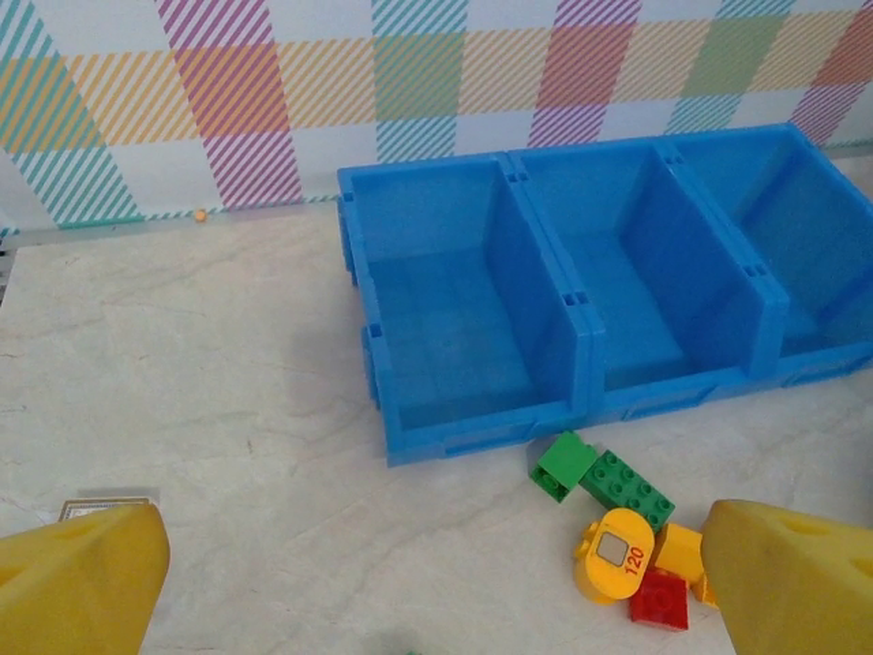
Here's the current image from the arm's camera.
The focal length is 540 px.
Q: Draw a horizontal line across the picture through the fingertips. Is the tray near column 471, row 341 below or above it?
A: above
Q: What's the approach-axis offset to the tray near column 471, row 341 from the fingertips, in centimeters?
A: 37.2
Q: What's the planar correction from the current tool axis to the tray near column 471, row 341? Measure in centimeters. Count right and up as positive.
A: 3.9, -15.5
